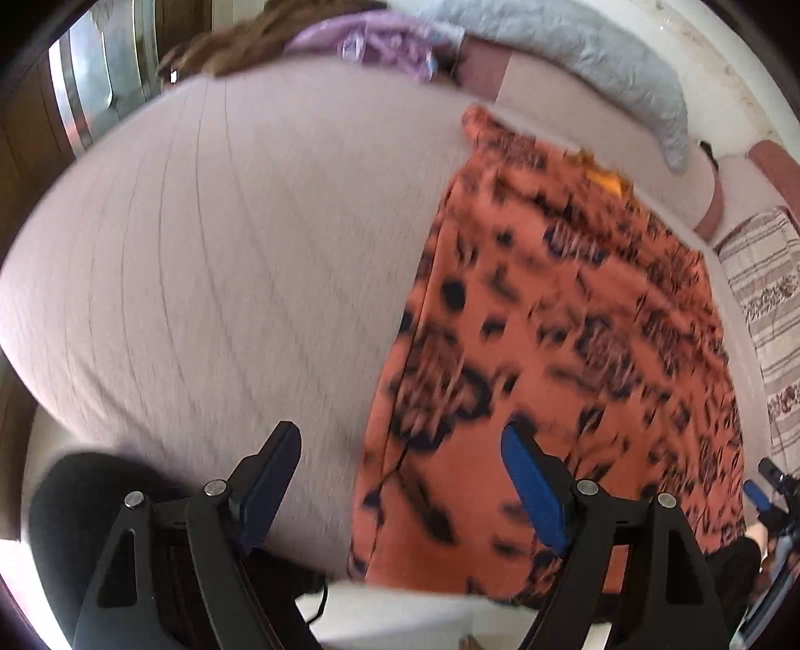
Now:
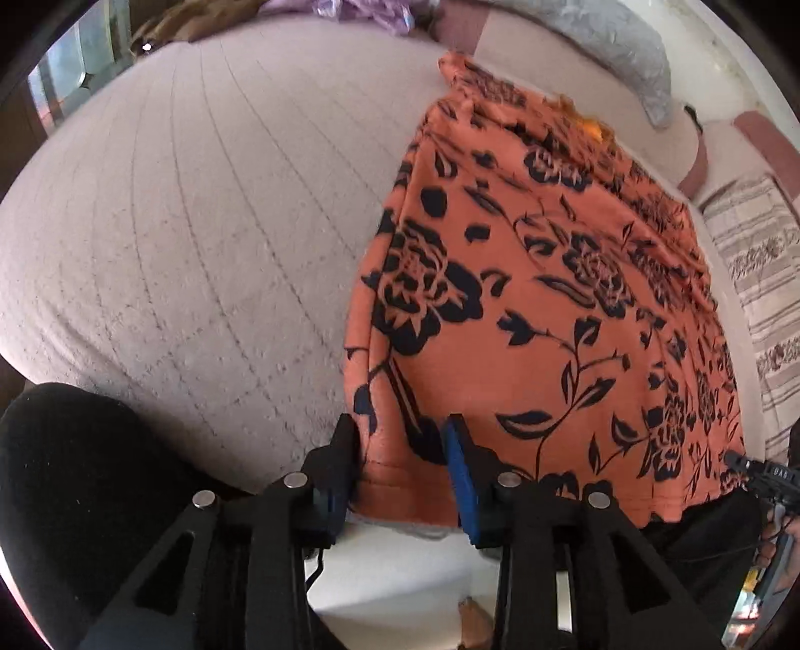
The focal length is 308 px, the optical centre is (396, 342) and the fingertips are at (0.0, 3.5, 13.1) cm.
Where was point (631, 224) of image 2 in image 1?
[645, 296]
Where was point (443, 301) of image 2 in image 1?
[458, 402]
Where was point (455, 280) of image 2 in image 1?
[471, 379]
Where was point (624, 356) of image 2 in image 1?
[625, 438]
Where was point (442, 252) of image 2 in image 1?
[459, 350]
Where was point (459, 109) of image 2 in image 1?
[481, 181]
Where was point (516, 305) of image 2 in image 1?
[526, 399]
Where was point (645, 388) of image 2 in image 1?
[643, 467]
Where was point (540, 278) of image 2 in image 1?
[551, 369]
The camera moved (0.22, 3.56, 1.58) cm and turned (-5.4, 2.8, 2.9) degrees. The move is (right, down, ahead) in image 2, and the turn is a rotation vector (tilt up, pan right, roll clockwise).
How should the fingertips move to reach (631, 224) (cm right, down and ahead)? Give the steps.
Match in image 1: (645, 296)
Lens distortion: too large to triangulate
Estimated depth ~ 19.9 cm
Right of the camera ~ 21.0 cm
Down from the camera ~ -10.5 cm
From the fingertips = (right, down, depth) - fingertips = (21.0, -10.5, 19.9) - (0.0, 3.5, 13.1) = (21.0, -14.0, 6.8) cm
Between the fingers? no
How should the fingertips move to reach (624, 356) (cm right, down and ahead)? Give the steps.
Match in image 1: (625, 438)
Lens distortion: too large to triangulate
Estimated depth ~ 15.2 cm
Right of the camera ~ 14.2 cm
Down from the camera ~ 0.9 cm
From the fingertips = (right, down, depth) - fingertips = (14.2, 0.9, 15.2) - (0.0, 3.5, 13.1) = (14.2, -2.6, 2.1) cm
Between the fingers? no
